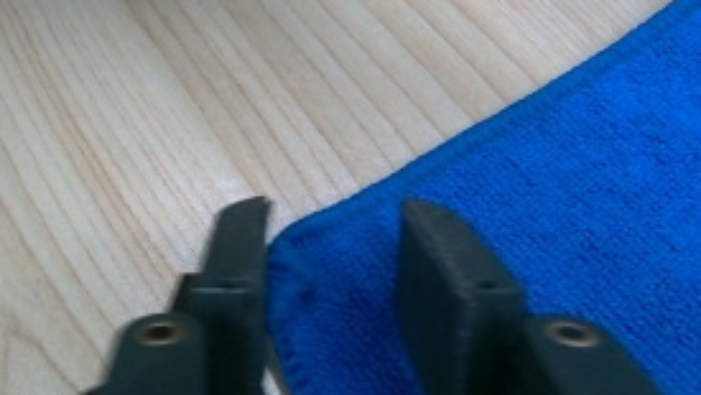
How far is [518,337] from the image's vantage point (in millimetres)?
72

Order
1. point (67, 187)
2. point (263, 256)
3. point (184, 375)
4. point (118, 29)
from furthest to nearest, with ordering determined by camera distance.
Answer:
point (118, 29) → point (67, 187) → point (263, 256) → point (184, 375)

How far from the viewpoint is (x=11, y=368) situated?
0.321ft

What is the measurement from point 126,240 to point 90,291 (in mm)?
13

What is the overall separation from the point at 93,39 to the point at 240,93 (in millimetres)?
42

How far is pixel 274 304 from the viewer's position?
3.77 inches

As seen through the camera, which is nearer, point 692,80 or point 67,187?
point 67,187

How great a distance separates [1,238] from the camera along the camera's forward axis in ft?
0.36

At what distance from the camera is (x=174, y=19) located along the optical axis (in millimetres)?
142

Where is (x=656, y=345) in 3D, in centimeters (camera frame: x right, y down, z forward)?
(6.0, 3.0, 11.7)

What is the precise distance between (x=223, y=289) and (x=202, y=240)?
0.154 ft

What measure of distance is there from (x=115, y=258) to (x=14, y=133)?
0.04 m

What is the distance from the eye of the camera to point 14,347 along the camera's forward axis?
0.10 m

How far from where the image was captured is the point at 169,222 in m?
0.12

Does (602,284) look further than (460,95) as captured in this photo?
No

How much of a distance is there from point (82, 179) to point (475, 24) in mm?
108

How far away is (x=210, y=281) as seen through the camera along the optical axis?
0.07 meters

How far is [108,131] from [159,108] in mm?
13

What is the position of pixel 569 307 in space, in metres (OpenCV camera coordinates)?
(0.044, 0.022, 0.118)

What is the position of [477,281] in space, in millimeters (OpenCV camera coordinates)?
(17, 11, 76)

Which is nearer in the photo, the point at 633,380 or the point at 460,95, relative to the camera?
the point at 633,380

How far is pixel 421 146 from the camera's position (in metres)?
0.13

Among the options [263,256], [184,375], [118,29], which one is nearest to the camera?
[184,375]
